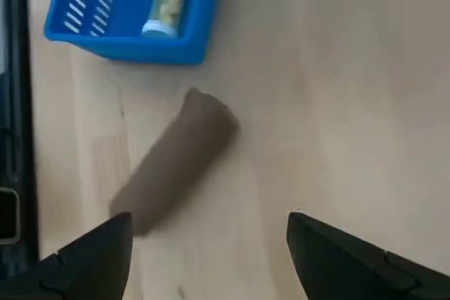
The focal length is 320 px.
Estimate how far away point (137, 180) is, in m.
0.238
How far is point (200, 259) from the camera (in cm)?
22.3
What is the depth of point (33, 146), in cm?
28.4
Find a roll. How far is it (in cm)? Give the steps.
Pixel: (177, 159)
Edges: (150, 149), (200, 184)
Apparent size = sqrt((200 - 150)^2 + (184 - 149)^2) = 61 px
Actual size: about 4.7 cm
Distance = focal length * actual size / apparent size = 320 * 4.7 / 61 = 24.7 cm
